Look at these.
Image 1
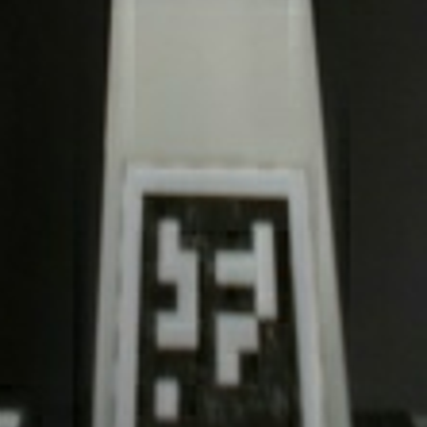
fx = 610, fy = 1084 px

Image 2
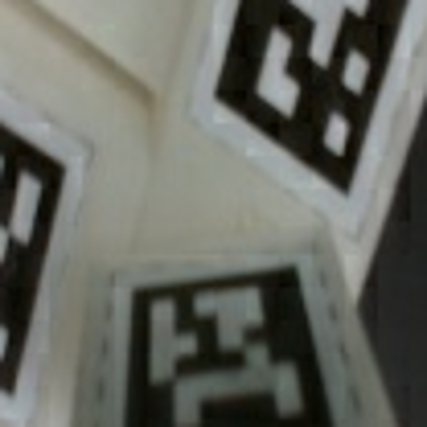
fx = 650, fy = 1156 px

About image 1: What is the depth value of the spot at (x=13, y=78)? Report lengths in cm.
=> Roughly 16.4 centimetres.
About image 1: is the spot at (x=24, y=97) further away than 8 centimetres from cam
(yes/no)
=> Yes.
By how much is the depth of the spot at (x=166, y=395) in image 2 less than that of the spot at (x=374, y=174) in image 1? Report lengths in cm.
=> 10.4 centimetres.
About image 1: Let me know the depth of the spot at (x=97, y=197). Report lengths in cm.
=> Roughly 16.3 centimetres.
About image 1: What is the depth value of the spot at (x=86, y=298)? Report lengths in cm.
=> Roughly 15.9 centimetres.
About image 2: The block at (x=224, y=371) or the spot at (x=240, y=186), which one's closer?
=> The block at (x=224, y=371).
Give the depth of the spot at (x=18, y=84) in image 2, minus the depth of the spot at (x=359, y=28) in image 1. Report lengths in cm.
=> -9.3 centimetres.
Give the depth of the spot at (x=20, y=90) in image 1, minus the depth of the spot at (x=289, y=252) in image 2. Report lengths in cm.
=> 7.6 centimetres.
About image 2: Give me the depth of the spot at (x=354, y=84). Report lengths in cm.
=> Roughly 8.7 centimetres.
